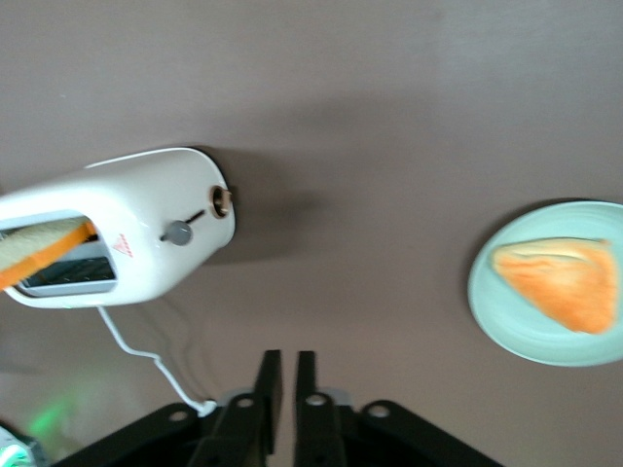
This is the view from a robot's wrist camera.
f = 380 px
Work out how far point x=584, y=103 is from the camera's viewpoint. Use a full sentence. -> The photo places point x=584, y=103 at a depth of 34.5cm.
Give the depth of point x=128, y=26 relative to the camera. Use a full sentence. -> Relative to the camera, point x=128, y=26 sits at a depth of 42.2cm.
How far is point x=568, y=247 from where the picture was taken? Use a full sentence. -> The estimated depth of point x=568, y=247 from the camera is 38.0cm.
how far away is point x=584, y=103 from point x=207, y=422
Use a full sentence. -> Between point x=207, y=422 and point x=584, y=103, the distance is 40.9cm.
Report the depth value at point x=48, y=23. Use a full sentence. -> Point x=48, y=23 has a depth from the camera of 44.5cm.
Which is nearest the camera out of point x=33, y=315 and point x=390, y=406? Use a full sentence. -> Point x=33, y=315 and point x=390, y=406 differ in depth, and the closer of them is point x=390, y=406.
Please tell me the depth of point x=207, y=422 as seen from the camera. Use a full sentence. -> The estimated depth of point x=207, y=422 from the camera is 10.5cm.
